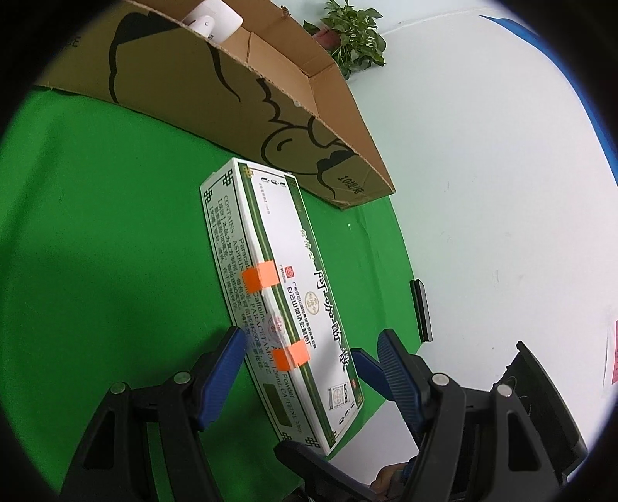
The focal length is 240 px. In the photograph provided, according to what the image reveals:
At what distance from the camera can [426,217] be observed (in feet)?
2.10

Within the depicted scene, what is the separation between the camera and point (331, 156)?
19.2 cm

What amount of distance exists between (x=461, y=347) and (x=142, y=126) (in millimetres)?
758

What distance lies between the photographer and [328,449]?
10.5cm

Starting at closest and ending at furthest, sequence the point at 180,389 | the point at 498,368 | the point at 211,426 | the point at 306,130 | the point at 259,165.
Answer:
the point at 180,389 → the point at 211,426 → the point at 259,165 → the point at 306,130 → the point at 498,368

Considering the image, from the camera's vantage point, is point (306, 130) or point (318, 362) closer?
point (318, 362)

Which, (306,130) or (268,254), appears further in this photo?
(306,130)

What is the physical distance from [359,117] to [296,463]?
415mm

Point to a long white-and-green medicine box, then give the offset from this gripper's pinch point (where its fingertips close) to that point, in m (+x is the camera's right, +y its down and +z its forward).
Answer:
(286,309), offset (-0.012, -0.014, -0.015)

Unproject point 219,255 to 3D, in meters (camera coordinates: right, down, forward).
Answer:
(-0.052, -0.007, 0.127)

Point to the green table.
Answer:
(97, 232)

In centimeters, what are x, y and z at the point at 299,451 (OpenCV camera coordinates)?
(-0.5, 8.1, 8.2)

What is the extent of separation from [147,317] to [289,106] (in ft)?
0.48

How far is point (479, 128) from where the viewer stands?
1.737 ft

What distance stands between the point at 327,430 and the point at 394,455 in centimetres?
74.7

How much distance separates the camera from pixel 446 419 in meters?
0.05

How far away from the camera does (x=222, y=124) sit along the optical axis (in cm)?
13.3

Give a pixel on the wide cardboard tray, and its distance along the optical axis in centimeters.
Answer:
(232, 77), 9.6 centimeters

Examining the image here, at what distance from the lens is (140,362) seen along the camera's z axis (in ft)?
0.26

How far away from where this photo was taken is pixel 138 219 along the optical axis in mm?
96
